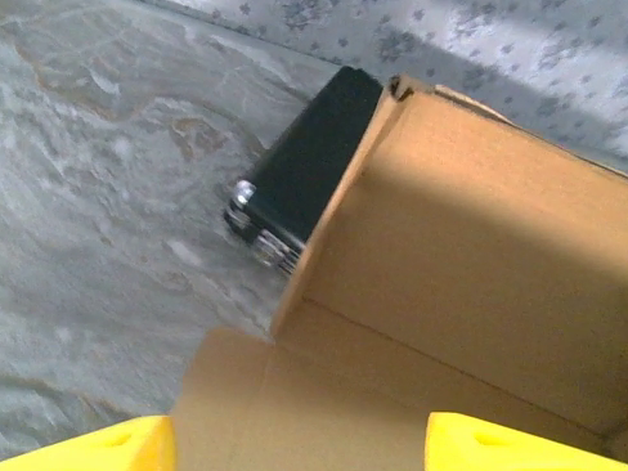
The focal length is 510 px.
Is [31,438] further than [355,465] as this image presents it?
Yes

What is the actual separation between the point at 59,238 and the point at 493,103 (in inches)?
21.09

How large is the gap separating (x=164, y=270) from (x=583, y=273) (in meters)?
0.302

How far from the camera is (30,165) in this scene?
0.405m

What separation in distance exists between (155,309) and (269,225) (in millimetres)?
113

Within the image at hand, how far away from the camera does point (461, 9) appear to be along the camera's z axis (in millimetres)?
540

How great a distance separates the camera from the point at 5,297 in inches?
14.10

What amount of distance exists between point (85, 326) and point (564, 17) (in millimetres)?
556

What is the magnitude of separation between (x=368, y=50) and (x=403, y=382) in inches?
16.80

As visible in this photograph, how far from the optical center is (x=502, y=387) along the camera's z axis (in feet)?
1.004

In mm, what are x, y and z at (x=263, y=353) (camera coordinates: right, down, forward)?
(-27, 62, 262)

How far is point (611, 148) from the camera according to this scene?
734 mm

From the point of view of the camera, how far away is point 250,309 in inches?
16.81

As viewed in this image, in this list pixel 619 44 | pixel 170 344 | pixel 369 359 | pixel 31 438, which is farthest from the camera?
pixel 619 44

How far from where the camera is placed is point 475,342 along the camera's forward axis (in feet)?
0.960

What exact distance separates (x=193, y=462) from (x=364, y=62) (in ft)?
1.671

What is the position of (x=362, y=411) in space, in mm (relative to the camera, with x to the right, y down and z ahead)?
(25, 91, 260)

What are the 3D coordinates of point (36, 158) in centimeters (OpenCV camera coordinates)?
(-23.0, -6.3, 40.9)

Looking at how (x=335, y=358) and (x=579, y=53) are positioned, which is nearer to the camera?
(x=335, y=358)

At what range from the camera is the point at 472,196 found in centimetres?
24.5

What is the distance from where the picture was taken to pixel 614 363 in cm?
28.3

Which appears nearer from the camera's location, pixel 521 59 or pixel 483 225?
pixel 483 225

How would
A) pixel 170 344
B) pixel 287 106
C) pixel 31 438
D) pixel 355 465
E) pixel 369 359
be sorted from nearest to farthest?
1. pixel 355 465
2. pixel 369 359
3. pixel 31 438
4. pixel 170 344
5. pixel 287 106
